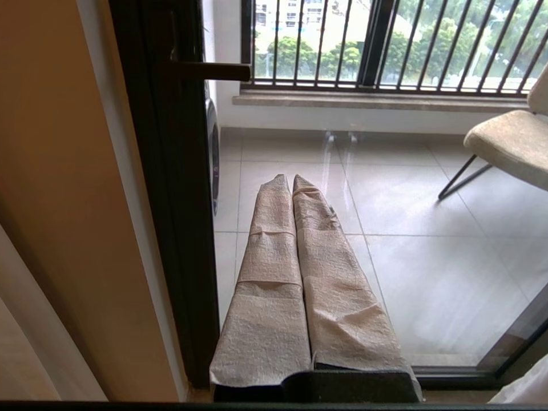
Give the depth of the balcony door at 166,189 relative to the camera. Give it in centimeters. (Use 'none' if it's out of view.) 62.7
distance from point 452,54 to point 491,354? Give it in centimeters. 158.1
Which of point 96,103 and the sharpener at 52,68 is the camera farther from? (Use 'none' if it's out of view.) none
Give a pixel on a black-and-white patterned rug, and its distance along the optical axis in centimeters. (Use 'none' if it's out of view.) none
